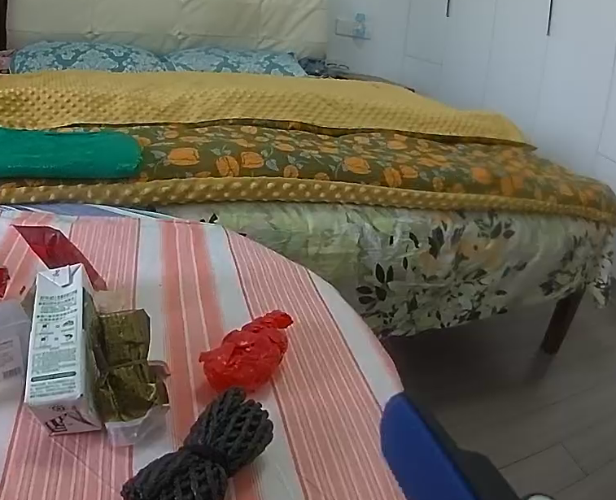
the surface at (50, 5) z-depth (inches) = 77
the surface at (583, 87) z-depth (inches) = 74
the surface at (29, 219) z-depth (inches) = 22
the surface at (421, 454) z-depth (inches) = 4
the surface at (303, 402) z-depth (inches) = 15
